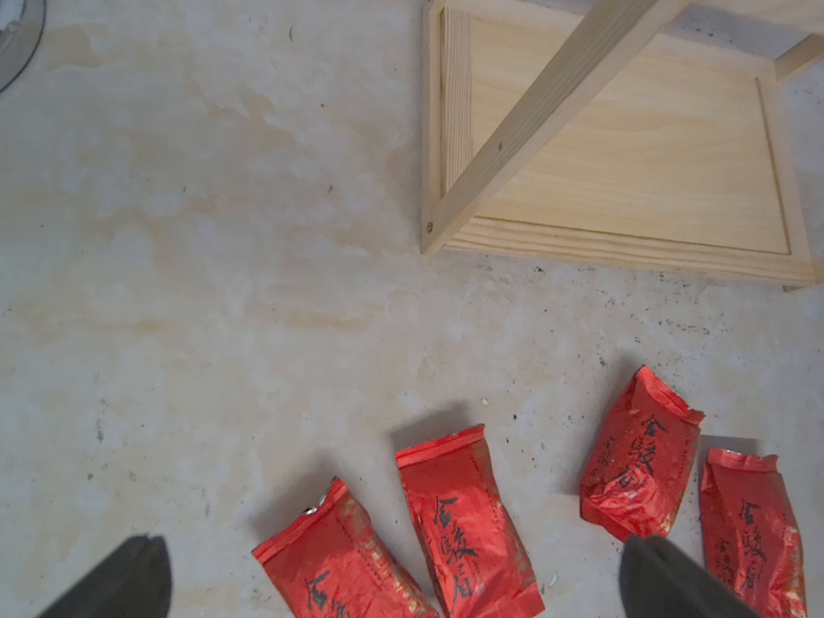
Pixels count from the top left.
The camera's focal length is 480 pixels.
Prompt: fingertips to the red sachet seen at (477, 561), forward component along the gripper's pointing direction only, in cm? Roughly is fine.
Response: 10

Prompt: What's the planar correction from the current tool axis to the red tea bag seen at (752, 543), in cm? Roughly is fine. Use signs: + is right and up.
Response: 22, -18

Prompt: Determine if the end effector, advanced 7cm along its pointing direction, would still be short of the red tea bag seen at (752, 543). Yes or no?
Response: yes

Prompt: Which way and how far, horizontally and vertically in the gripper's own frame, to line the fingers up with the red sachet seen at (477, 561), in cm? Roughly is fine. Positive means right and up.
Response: 5, -16

